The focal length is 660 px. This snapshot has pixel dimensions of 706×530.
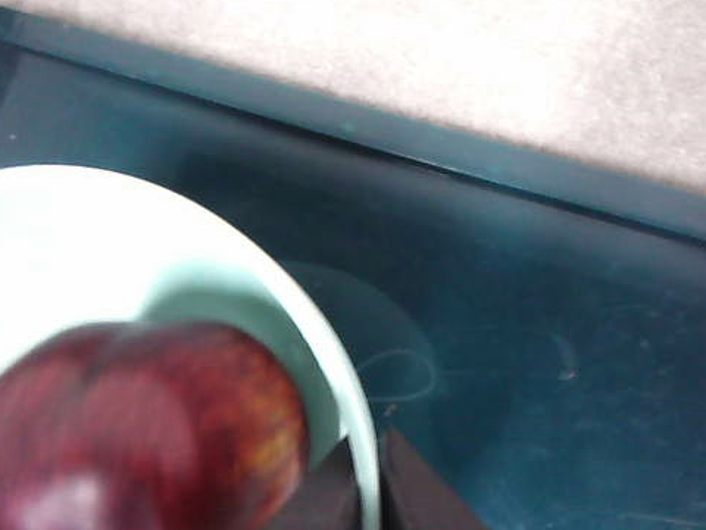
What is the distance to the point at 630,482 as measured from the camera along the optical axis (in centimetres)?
15.0

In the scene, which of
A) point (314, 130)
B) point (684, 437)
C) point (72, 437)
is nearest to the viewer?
point (72, 437)

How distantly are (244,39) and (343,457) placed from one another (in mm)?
126

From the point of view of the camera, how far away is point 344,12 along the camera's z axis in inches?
7.19

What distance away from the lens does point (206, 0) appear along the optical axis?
0.191 metres

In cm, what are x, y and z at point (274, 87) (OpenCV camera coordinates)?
(-2.1, -4.7, 17.8)

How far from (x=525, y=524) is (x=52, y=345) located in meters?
0.111

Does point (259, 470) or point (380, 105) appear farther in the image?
point (380, 105)

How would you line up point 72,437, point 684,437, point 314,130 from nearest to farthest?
point 72,437 → point 684,437 → point 314,130

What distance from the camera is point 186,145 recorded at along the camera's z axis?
7.25 inches

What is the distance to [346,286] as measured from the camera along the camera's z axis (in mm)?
170

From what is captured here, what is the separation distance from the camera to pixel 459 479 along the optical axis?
158 mm

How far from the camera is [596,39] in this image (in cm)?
16.8

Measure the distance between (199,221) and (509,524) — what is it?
106mm

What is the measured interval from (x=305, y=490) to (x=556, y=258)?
92 millimetres

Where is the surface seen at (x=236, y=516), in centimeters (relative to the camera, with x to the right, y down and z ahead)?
(-2.0, 4.3, 11.3)

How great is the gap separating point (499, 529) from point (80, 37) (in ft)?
0.566

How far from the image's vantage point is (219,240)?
0.100 metres

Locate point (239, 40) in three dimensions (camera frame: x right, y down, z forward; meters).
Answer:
(-0.031, -0.062, 0.188)

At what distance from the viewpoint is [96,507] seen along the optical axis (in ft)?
0.333

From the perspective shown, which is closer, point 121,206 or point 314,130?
point 121,206

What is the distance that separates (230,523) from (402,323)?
0.070 meters
